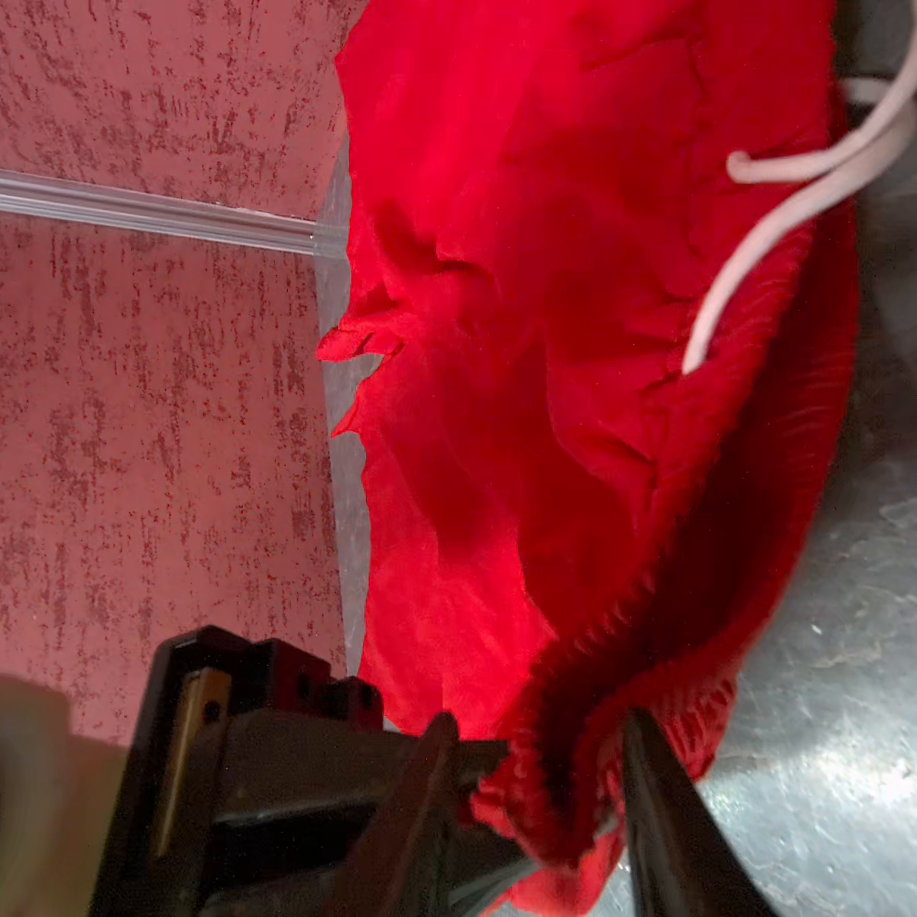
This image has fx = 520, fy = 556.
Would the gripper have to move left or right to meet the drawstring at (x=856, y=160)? Right, judging by the image.
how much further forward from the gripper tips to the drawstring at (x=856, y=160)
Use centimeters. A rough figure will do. Approximately 7 cm.
